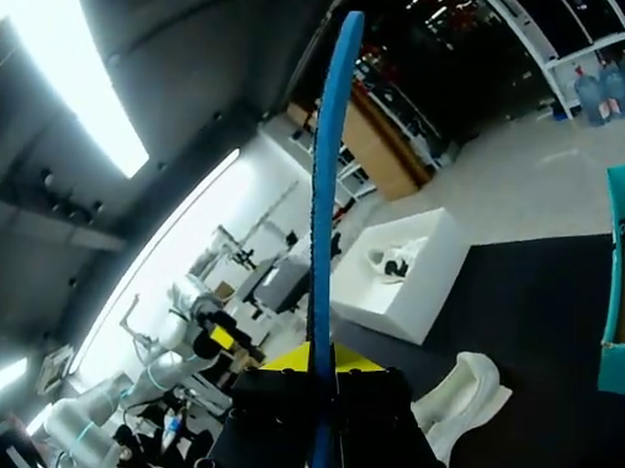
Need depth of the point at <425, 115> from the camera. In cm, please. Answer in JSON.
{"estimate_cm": 305.4}
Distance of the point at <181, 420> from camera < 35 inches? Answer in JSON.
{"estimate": false}
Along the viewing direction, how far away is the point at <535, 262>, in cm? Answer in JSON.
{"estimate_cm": 38.7}
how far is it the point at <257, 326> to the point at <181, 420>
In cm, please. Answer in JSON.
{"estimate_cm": 235.1}
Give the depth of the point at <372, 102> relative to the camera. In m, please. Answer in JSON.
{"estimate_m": 3.094}
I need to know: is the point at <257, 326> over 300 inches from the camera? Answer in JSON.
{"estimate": false}
